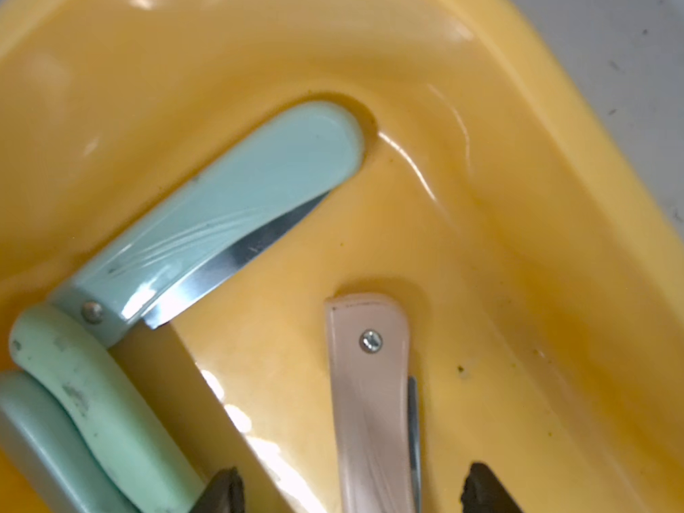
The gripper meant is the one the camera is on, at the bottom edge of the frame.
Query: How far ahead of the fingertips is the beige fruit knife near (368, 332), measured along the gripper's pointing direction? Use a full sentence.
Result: The forward offset of the beige fruit knife near (368, 332) from the gripper's fingertips along the gripper's axis is 32 millimetres.
